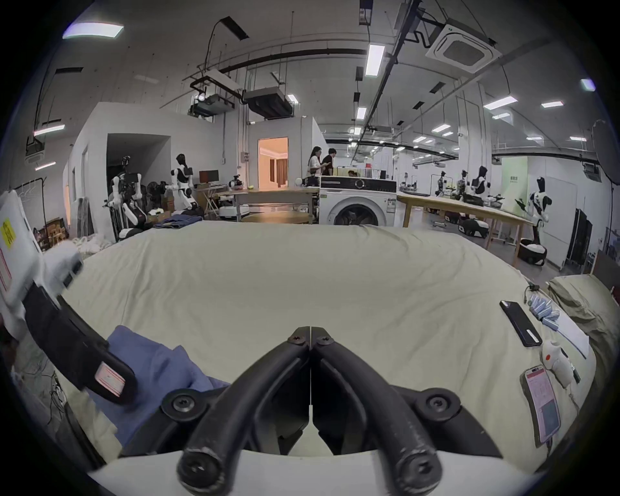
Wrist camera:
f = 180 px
<question>What is the depth value of the point at 288,155? Report lengths in meters.</question>
<answer>5.79 m</answer>
<question>What's the as-the-crow-flies distance from the point at 299,143 to the point at 300,118? Report lengths in meters.</question>
<answer>0.95 m</answer>
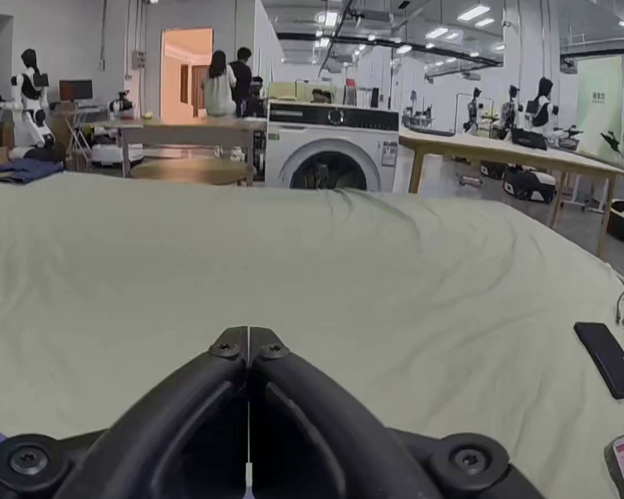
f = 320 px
<question>What is the depth value of the point at 134,48? Report lengths in meters.</question>
<answer>4.58 m</answer>
<question>What's the as-the-crow-flies distance from the point at 144,165 to the point at 403,427? Report lengths in meters.</question>
<answer>2.04 m</answer>
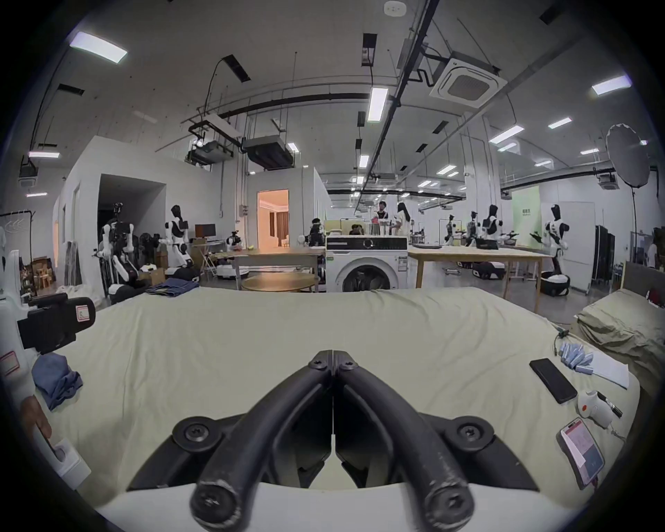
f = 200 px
<question>What is the depth value of the point at 414,124? Report lengths in meters.</question>
<answer>5.96 m</answer>
<question>What's the as-the-crow-flies distance from the point at 176,222 to the point at 414,124? Report lengths in meters.</question>
<answer>8.27 m</answer>
